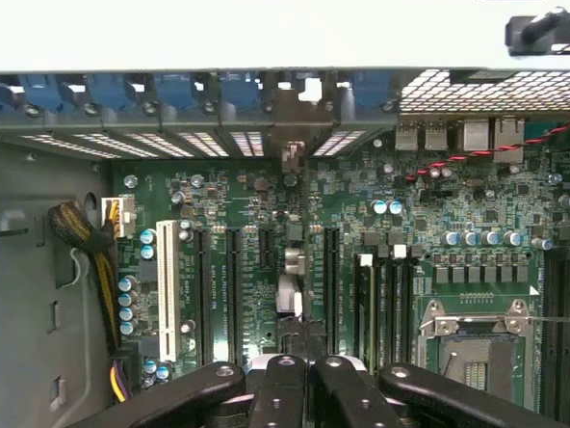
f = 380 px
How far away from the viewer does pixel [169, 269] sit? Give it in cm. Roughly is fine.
Pixel [169, 269] has a depth from the camera of 23 cm.

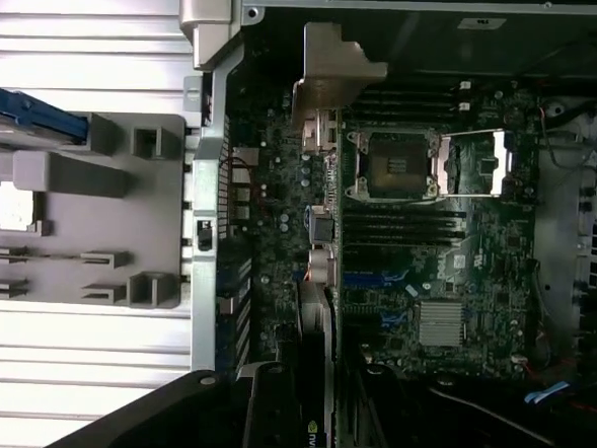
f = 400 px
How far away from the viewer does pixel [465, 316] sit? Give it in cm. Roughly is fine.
Pixel [465, 316] has a depth from the camera of 41 cm.

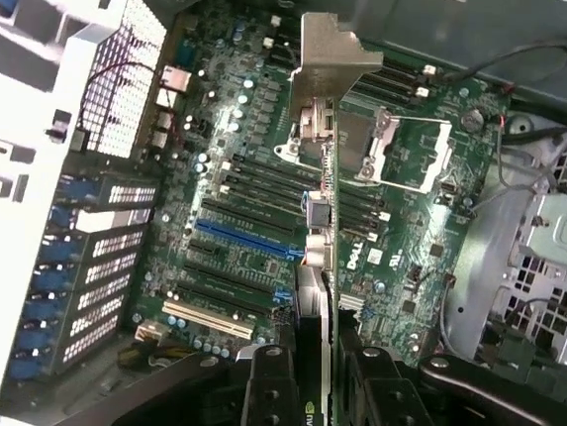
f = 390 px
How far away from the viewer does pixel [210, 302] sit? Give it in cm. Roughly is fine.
Pixel [210, 302] has a depth from the camera of 37 cm.

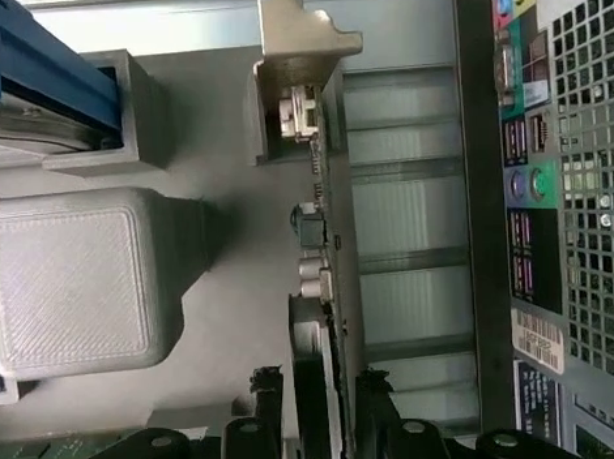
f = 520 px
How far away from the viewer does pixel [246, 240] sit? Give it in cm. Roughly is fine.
Pixel [246, 240] has a depth from the camera of 22 cm.

